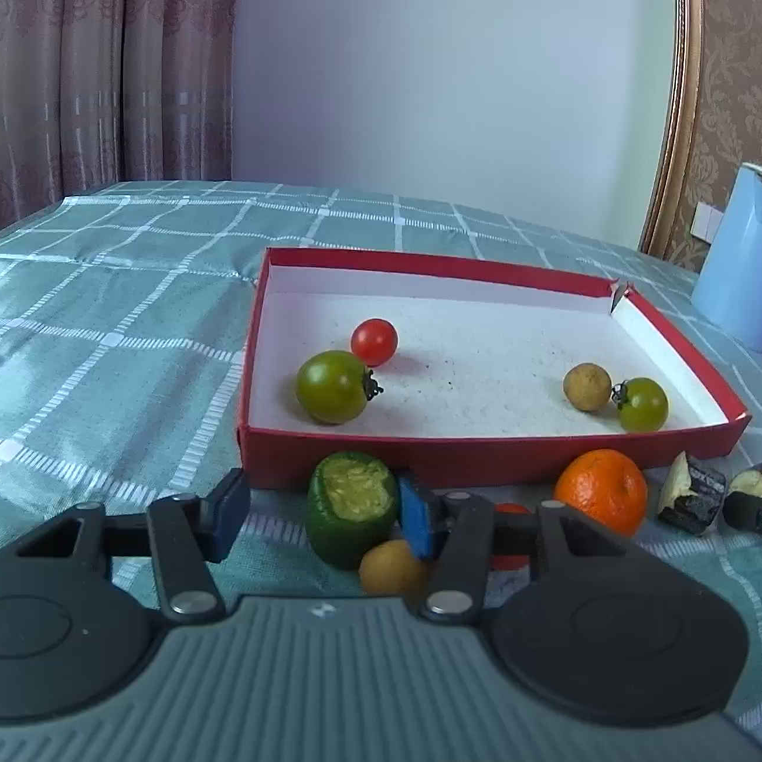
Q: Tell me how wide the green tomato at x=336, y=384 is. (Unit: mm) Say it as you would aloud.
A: thirty-four millimetres
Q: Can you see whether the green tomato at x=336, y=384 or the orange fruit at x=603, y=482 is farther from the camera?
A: the green tomato
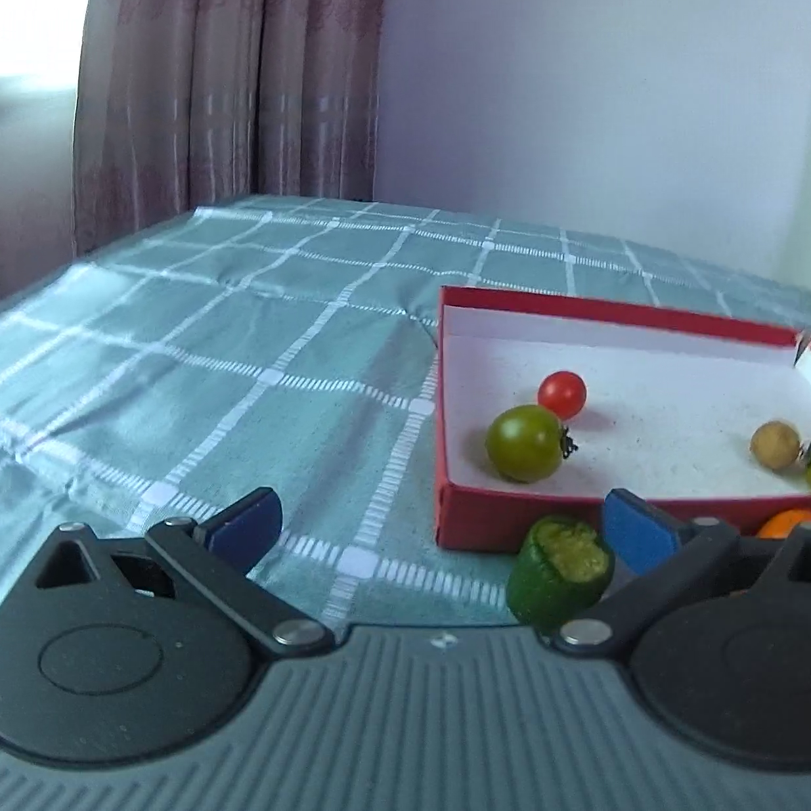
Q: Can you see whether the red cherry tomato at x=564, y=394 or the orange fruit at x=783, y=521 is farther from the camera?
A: the red cherry tomato
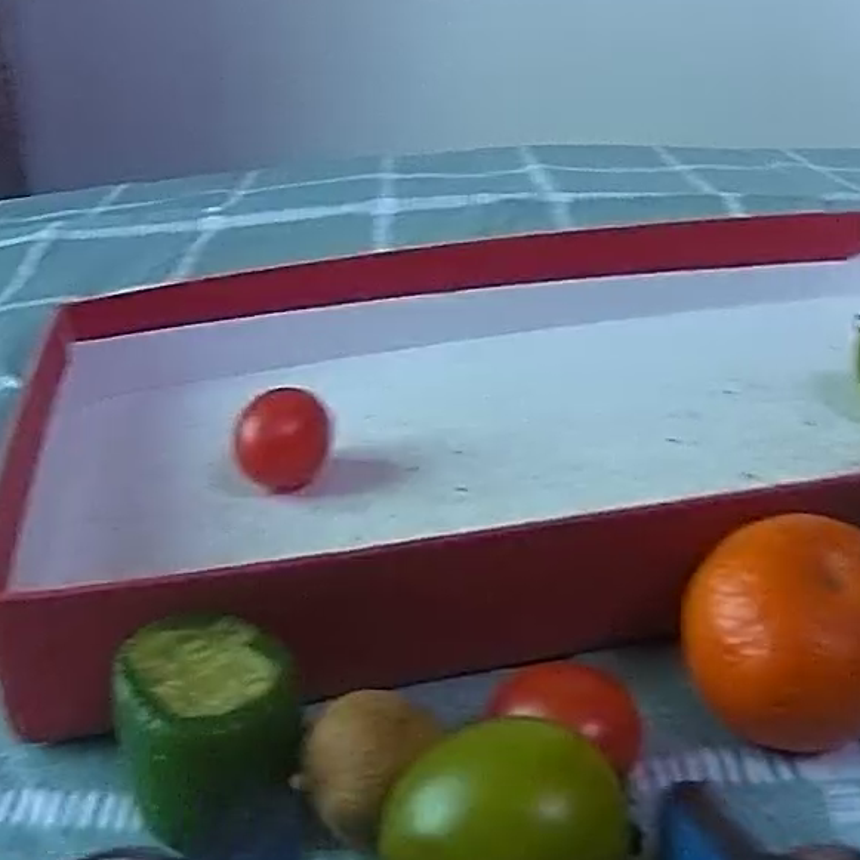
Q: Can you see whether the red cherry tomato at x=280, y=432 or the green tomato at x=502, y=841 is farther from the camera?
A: the red cherry tomato
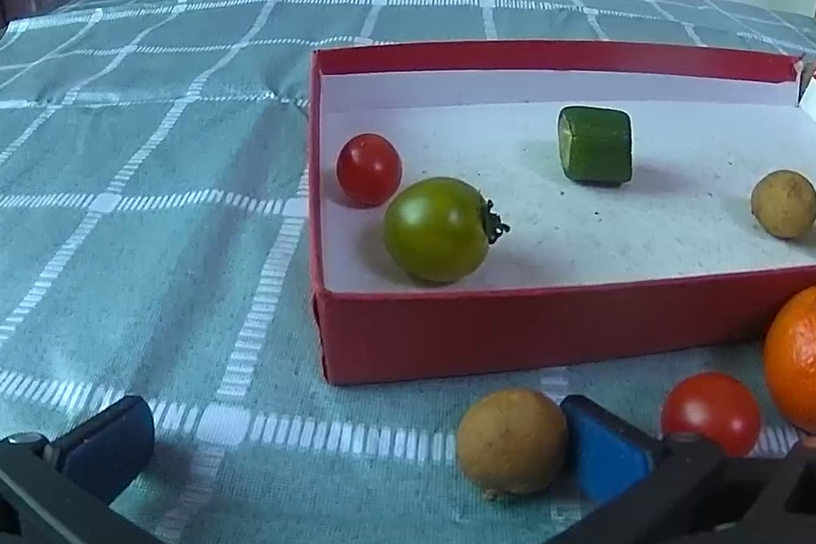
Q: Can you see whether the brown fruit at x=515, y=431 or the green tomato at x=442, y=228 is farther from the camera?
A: the green tomato
